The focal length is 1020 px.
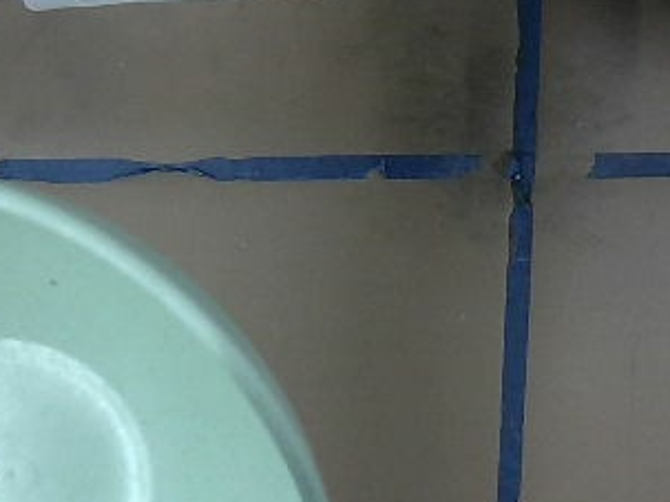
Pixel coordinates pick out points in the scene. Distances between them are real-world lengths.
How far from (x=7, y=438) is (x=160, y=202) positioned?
0.747 feet

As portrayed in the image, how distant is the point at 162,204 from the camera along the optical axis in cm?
41.8

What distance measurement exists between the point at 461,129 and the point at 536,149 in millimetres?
32

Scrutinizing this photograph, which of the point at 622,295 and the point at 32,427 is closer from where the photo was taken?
the point at 32,427

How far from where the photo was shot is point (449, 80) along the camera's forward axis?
415mm

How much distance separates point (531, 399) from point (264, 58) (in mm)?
185

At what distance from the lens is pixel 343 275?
0.43 m

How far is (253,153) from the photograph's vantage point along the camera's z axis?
41.6 centimetres

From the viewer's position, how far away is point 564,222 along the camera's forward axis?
0.43m

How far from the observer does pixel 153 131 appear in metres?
0.41

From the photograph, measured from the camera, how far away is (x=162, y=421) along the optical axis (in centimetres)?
18.6

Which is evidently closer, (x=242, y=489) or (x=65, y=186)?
(x=242, y=489)

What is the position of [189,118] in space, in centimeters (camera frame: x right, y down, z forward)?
(-5.9, -5.4, 41.1)

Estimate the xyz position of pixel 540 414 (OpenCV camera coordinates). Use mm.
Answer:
(88, 70, 449)

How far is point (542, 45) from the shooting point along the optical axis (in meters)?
0.41

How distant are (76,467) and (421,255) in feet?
0.82

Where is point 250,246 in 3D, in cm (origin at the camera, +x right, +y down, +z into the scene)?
(-3.5, -0.2, 42.4)

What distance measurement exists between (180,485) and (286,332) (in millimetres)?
244

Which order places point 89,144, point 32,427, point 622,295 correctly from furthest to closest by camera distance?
point 622,295
point 89,144
point 32,427

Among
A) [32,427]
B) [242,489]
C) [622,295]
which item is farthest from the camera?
[622,295]

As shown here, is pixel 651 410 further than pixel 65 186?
Yes

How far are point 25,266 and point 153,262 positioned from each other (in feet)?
0.10

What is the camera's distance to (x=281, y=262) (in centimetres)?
42.6
